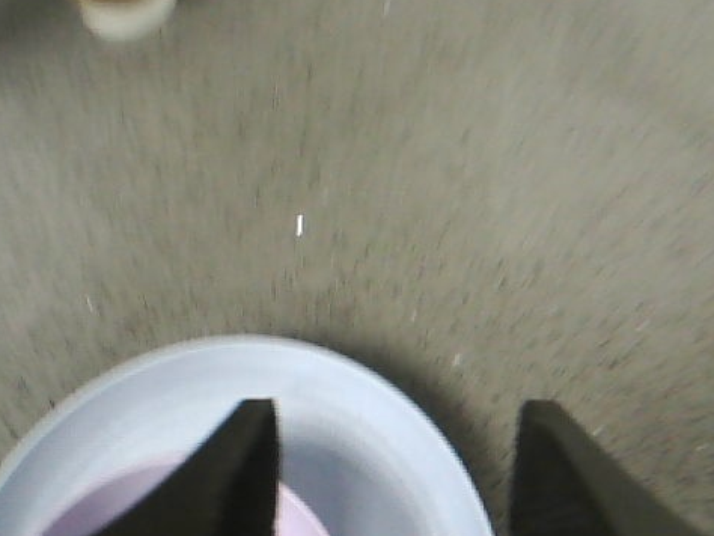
pixel [33, 116] z distance from camera:
414 mm.
camera depth of pixel [598, 508]:
83 mm.
distance camera to pixel [154, 462]:
293 mm.
pixel [326, 15] observed depth:
432 mm.
pixel [533, 268]–pixel [351, 453] distance:
126 mm.
pixel [351, 453] depth:
318 mm.
